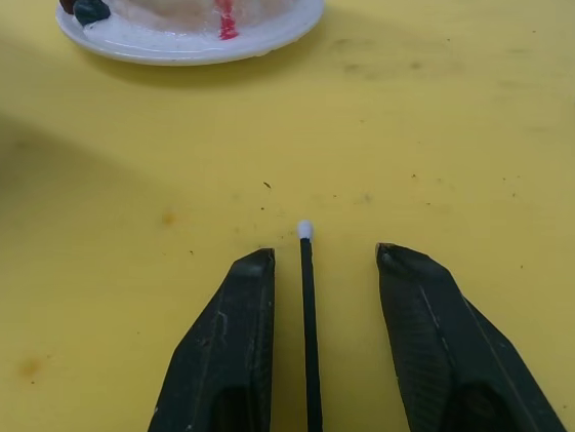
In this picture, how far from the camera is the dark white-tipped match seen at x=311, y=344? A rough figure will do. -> 9 cm.
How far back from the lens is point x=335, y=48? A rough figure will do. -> 19 cm.
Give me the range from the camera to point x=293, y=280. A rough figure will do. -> 10 cm.
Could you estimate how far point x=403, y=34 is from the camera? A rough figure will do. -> 20 cm.
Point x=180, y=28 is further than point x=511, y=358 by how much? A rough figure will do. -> 10 cm.
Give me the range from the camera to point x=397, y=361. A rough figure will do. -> 8 cm.
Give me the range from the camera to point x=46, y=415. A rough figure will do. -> 8 cm.
